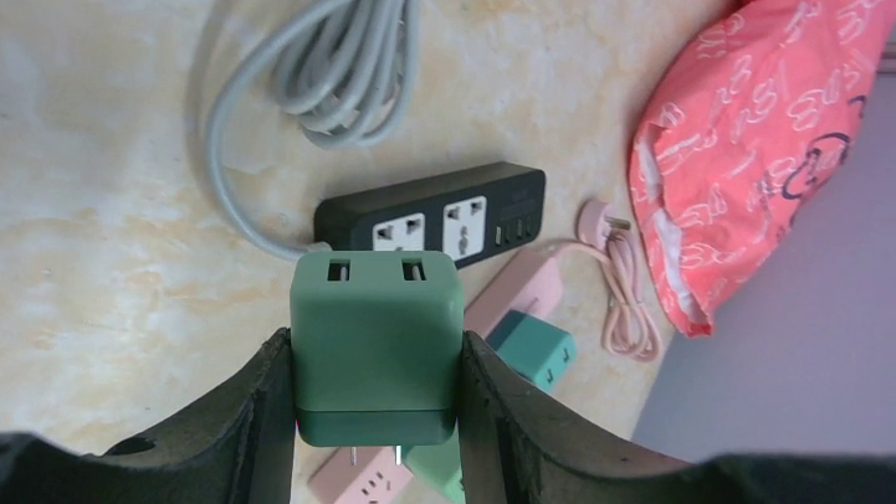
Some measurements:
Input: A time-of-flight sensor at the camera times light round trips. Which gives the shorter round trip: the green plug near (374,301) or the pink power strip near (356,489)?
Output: the green plug
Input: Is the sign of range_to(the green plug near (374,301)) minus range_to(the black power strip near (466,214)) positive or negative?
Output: negative
